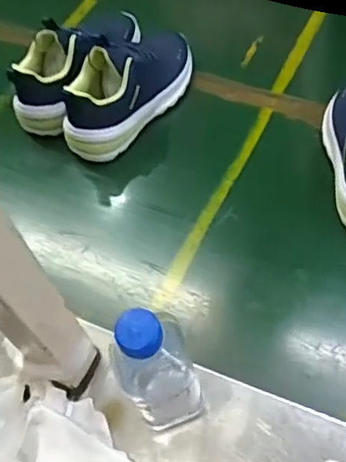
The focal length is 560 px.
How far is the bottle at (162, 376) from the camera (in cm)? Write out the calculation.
Edges: (132, 307), (173, 427)
Real size: about 10.4 cm
Size in pixels = sqrt((173 - 132)^2 + (427 - 307)^2) = 127 px
Distance = focal length * real size / size in pixels = 560 * 10.4 / 127 = 45.9 cm
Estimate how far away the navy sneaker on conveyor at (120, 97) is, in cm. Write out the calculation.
Edges: (65, 141), (182, 34)
Real size: about 20.4 cm
Size in pixels = sqrt((182 - 65)^2 + (141 - 34)^2) = 159 px
Distance = focal length * real size / size in pixels = 560 * 20.4 / 159 = 71.8 cm
